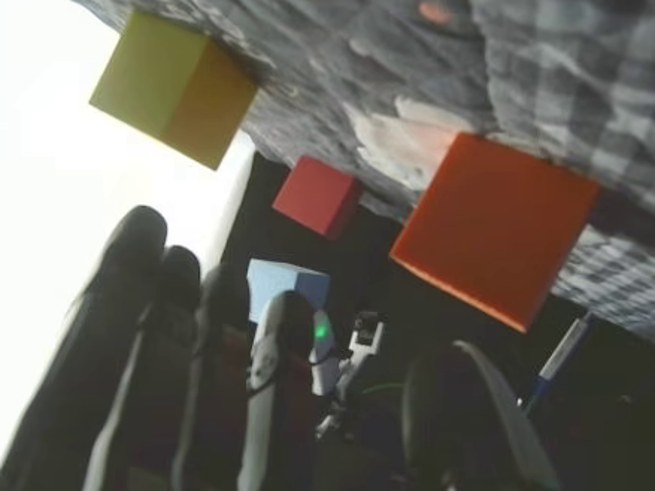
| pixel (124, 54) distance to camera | 0.21m |
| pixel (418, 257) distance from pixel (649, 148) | 0.07m |
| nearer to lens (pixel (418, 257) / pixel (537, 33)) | pixel (537, 33) |
